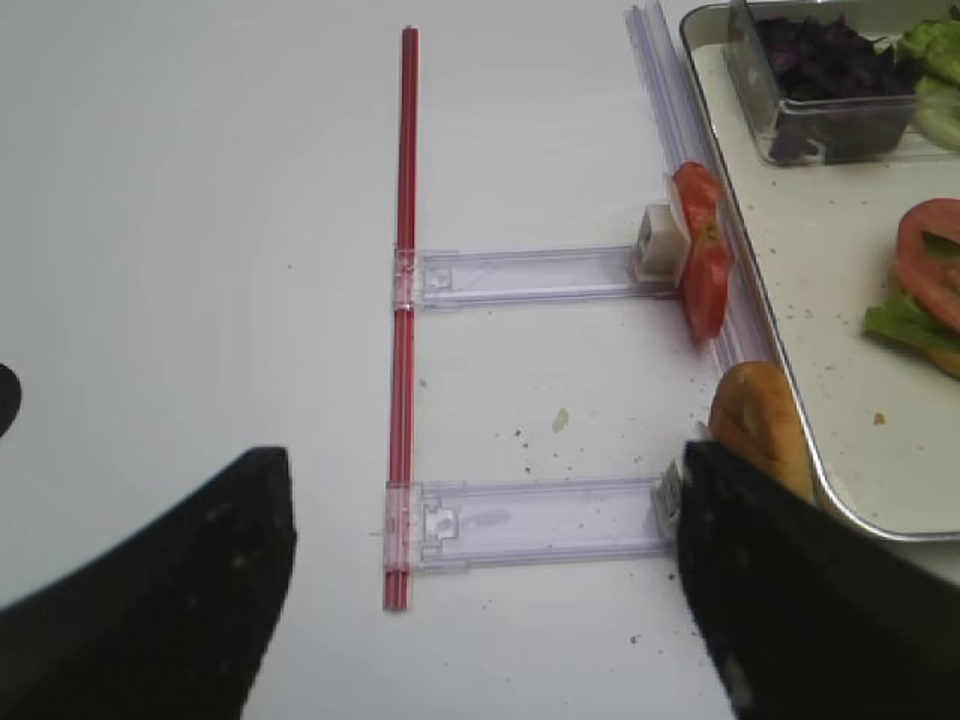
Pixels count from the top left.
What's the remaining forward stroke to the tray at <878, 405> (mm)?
~213 mm
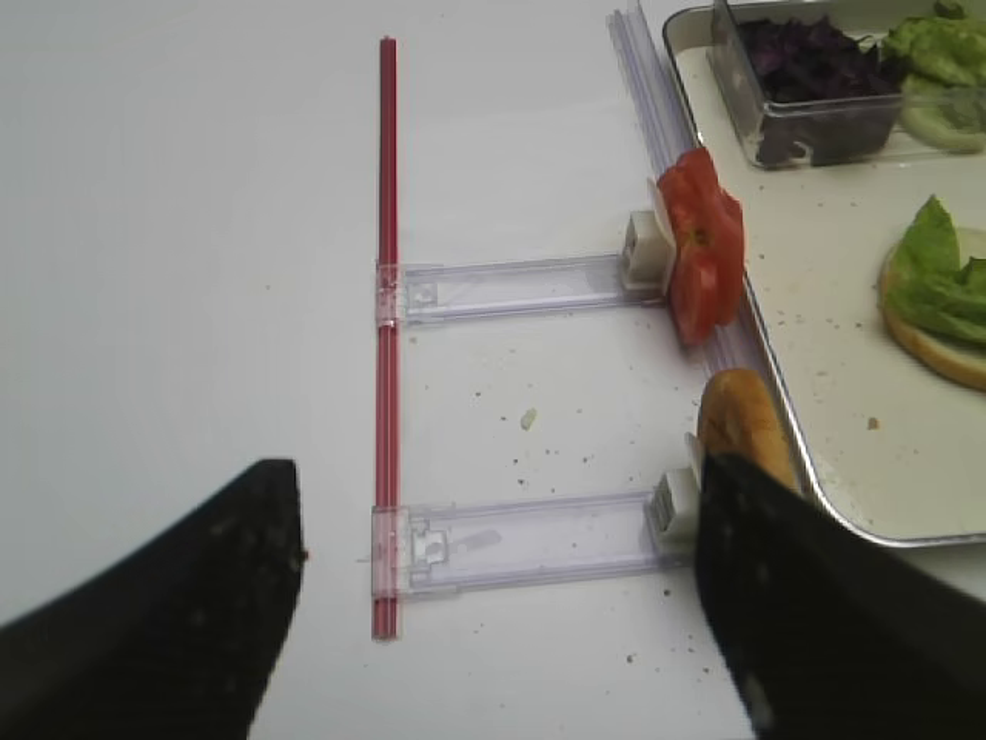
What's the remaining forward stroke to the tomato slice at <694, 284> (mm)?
~231 mm
